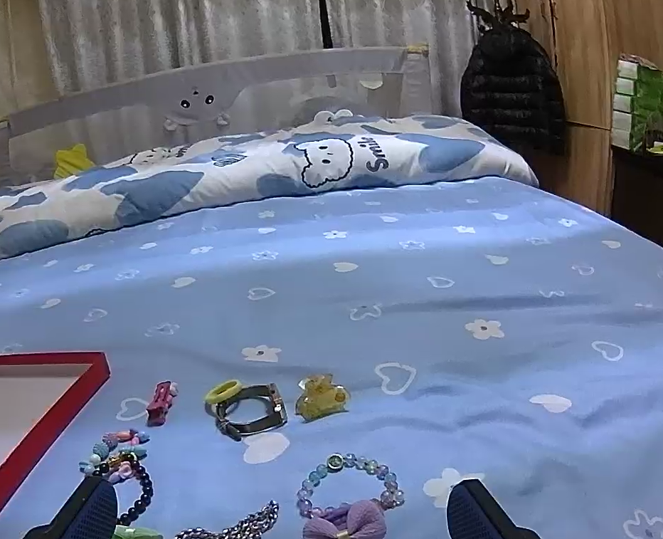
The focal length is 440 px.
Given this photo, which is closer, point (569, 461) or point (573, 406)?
point (569, 461)

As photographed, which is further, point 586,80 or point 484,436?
point 586,80

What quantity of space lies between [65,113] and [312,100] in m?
1.026

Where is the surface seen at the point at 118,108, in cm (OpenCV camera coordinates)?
(-82.7, -69.6, 155.7)

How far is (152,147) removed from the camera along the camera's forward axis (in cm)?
164.1

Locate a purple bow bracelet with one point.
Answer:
(344, 528)

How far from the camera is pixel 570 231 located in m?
0.780

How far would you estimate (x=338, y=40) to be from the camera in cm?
219.3

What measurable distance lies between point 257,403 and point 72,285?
52.8 cm

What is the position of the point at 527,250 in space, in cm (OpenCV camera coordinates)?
(33.3, -4.5, 69.7)

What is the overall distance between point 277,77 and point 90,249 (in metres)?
1.085

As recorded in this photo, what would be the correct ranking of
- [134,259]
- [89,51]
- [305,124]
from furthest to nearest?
1. [89,51]
2. [305,124]
3. [134,259]

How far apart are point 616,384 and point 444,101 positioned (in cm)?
232.7

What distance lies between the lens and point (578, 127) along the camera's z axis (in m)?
1.946

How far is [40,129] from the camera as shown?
1.520 metres

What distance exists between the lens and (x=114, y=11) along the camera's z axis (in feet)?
6.316

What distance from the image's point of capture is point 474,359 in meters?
0.411

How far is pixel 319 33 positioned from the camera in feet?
7.098
